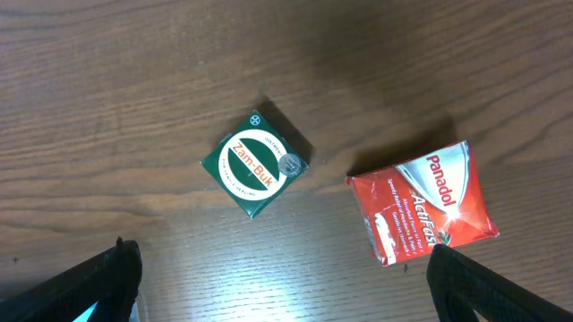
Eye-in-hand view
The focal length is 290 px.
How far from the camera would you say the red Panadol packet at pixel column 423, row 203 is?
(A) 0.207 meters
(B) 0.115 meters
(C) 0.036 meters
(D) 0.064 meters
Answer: (A)
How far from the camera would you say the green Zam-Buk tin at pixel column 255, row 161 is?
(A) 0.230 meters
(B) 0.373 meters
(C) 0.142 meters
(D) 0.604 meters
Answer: (A)
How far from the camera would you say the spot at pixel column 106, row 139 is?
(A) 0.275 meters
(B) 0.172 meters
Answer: (A)
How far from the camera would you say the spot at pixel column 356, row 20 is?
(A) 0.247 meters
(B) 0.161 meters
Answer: (A)
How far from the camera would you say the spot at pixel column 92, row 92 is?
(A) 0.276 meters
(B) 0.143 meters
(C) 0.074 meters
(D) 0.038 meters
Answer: (A)
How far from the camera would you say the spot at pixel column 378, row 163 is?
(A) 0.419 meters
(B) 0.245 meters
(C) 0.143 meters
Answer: (B)
